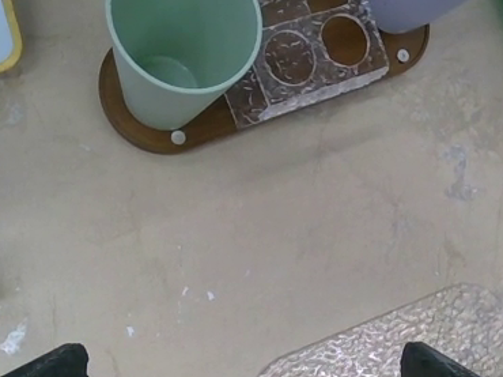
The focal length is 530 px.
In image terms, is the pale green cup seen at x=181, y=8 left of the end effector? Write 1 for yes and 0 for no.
1
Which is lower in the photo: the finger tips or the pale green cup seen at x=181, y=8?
In the photo, the finger tips appear lower than the pale green cup seen at x=181, y=8.
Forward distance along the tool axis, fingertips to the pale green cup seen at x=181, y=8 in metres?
Along the tool axis, the pale green cup seen at x=181, y=8 sits beyond the tool tip by 0.280 m.
